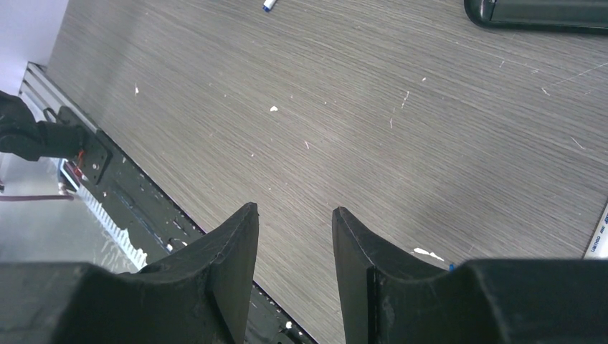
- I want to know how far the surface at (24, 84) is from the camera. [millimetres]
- 711 millimetres
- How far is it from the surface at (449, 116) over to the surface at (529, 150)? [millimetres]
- 69 millimetres
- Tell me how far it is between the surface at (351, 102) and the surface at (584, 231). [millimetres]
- 224 millimetres
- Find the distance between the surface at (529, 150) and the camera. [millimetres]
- 253 millimetres
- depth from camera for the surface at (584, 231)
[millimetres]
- 234 millimetres
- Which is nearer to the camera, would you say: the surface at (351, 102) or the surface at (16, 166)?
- the surface at (351, 102)
